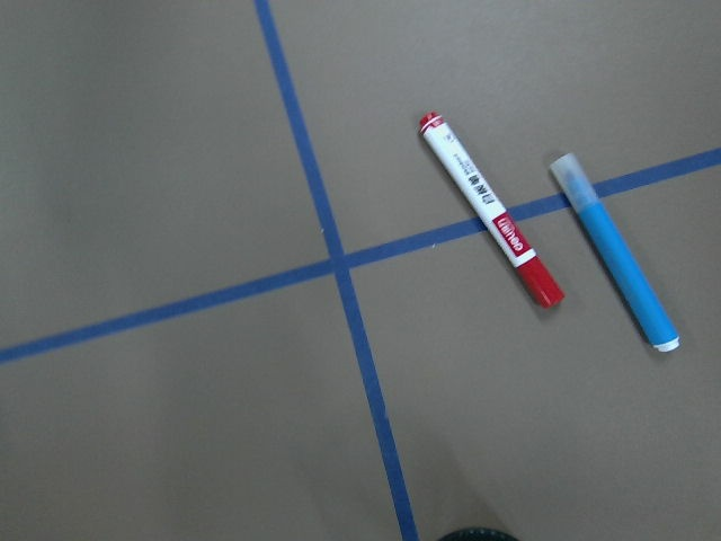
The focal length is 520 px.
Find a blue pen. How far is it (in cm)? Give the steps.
Location: (649, 312)
Edge pixels: (560, 158), (670, 349)
Size in pixels = √((670 - 560)² + (349 - 158)²) = 220 px
True size ≈ 13.2 cm
Depth = focal length · true size / size in pixels = 520 · 13.2 / 220 = 31.2 cm
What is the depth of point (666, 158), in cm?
32.7
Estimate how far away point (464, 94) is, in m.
0.345
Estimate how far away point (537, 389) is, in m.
0.325
